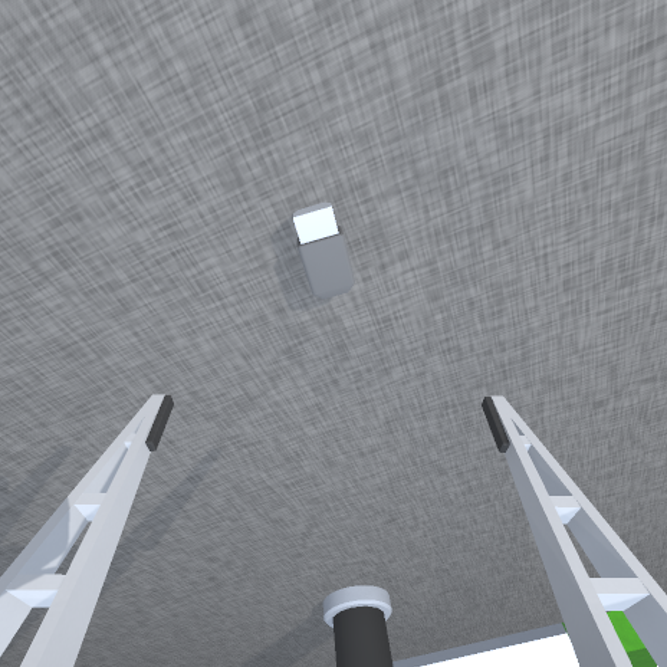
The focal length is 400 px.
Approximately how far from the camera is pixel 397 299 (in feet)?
0.863

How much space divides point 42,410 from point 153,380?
89mm

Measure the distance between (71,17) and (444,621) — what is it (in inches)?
29.81

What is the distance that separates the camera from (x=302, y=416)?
313mm

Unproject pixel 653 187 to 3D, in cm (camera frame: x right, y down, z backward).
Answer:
(18.6, -8.4, -23.9)

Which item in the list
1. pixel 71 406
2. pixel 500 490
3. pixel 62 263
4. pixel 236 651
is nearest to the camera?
pixel 62 263

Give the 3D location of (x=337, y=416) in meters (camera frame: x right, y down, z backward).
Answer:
(0.003, 0.068, -0.317)

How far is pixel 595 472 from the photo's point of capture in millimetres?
395

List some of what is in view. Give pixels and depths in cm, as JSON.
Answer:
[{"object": "plug", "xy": [324, 250], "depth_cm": 22.2}]

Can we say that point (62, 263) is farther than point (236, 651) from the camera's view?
No

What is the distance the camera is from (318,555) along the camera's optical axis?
43.7cm

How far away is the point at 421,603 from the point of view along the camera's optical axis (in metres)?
0.535

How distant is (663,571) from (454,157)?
2.206ft

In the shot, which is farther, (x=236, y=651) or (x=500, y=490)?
(x=236, y=651)

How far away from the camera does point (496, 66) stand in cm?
19.8

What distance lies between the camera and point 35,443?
0.302 metres

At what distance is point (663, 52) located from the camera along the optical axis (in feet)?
0.662

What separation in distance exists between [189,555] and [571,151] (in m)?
0.483
